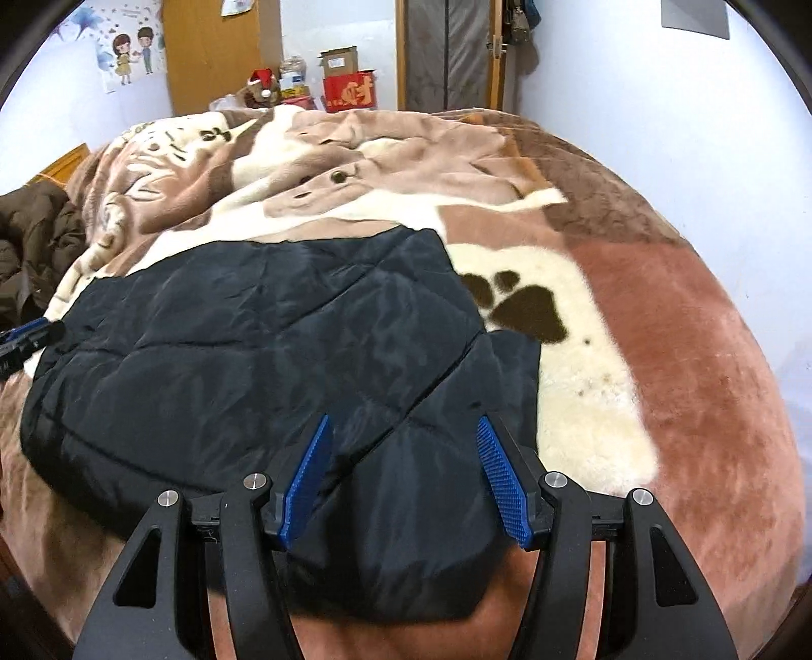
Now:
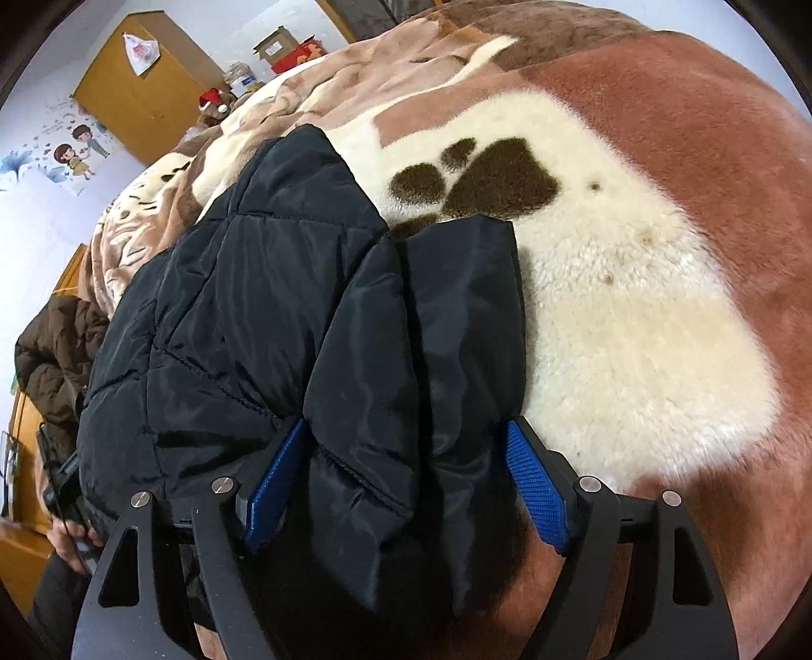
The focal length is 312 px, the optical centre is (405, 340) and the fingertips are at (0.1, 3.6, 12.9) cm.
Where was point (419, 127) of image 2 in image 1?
[479, 241]
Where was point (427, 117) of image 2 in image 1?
[487, 236]
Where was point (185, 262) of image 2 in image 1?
[314, 274]
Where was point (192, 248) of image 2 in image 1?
[319, 265]
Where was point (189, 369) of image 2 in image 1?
[305, 358]
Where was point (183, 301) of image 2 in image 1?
[308, 302]
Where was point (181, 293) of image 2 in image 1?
[304, 296]
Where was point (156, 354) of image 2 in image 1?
[268, 334]
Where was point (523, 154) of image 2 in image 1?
[550, 303]
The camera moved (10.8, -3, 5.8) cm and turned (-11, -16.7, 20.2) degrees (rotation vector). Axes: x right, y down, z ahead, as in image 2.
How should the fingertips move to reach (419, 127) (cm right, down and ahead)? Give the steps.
Same point in image 1: (479, 241)
Lens distortion: noticeable, but triangulation still works here
Corrected for the turn = (479, 241) rotated by (11, 16.7, -20.2) degrees = (535, 113)
Disparity in x = 535 - 419 = 116 px
Pixels from centre = 535 - 405 = 130 px
Depth = (focal length * move right - pixels from centre * move ahead) / disparity = (312 * 10.8 - 130 * 5.8) / 116 = (3369.6 - 754) / 116 = 2615.6 / 116 = 22.5 cm
Right of the camera: about 1.3 cm
Down from the camera: about -18.5 cm
Offset = (right, down, depth) - fingertips = (1.3, -18.5, 22.5) - (0.1, 3.6, 12.9) = (1.2, -22.1, 9.6) cm
Between the fingers? no
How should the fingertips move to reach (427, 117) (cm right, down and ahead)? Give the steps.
Same point in image 1: (487, 236)
Lens distortion: noticeable, but triangulation still works here
Corrected for the turn = (487, 236) rotated by (11, 16.7, -20.2) degrees = (543, 101)
Disparity in x = 543 - 427 = 116 px
Pixels from centre = 543 - 405 = 138 px
Depth = (focal length * move right - pixels from centre * move ahead) / disparity = (312 * 10.8 - 138 * 5.8) / 116 = (3369.6 - 800.4) / 116 = 2569.2 / 116 = 22.1 cm
Right of the camera: about 2.0 cm
Down from the camera: about -19.4 cm
Offset = (right, down, depth) - fingertips = (2.0, -19.4, 22.1) - (0.1, 3.6, 12.9) = (1.9, -23.0, 9.2) cm
Between the fingers? no
